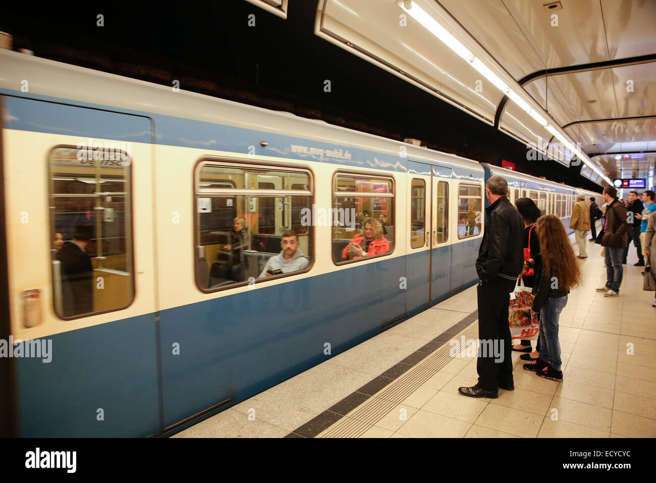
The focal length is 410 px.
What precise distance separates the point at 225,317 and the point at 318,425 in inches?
42.2

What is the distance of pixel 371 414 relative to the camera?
3.28 metres

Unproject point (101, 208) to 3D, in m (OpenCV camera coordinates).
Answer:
(-1.32, -0.19, 2.42)

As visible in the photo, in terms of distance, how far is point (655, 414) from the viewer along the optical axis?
3256 mm

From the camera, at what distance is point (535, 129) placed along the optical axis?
42.7ft

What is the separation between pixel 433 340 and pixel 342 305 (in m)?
1.40

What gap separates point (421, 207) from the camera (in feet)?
19.7

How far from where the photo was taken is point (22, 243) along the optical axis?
210 cm

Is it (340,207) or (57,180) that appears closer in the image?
(57,180)

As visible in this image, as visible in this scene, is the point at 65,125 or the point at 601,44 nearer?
the point at 65,125

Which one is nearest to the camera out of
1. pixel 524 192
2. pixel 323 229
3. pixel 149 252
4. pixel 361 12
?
pixel 149 252

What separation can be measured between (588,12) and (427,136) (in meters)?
6.09

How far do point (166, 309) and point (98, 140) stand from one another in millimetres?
1121

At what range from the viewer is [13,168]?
2.06 meters

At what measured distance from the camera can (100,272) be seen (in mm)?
2441

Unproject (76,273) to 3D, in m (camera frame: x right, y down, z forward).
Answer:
(-1.43, 0.18, 2.34)

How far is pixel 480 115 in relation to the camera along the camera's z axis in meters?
9.39

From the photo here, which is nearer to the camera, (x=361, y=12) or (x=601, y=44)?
(x=361, y=12)

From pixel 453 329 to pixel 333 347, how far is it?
6.27ft

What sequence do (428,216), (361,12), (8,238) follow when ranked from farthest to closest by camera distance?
(428,216) → (361,12) → (8,238)

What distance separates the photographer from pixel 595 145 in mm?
18797

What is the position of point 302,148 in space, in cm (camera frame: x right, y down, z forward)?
(-23, -84, 374)
